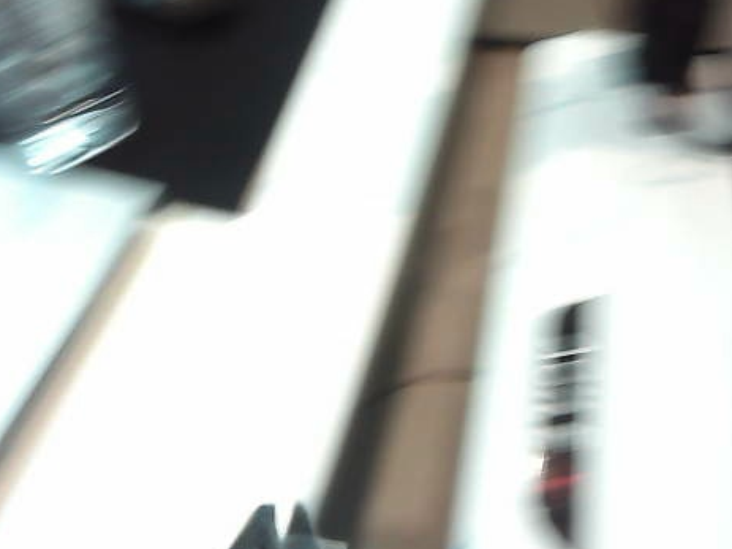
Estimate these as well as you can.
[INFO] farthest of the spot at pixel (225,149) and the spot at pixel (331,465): The spot at pixel (225,149).
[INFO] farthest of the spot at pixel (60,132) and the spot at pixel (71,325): The spot at pixel (60,132).
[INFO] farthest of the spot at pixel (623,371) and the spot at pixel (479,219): The spot at pixel (479,219).
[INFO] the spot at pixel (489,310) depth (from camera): 37 cm.
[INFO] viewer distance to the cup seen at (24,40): 35 cm.
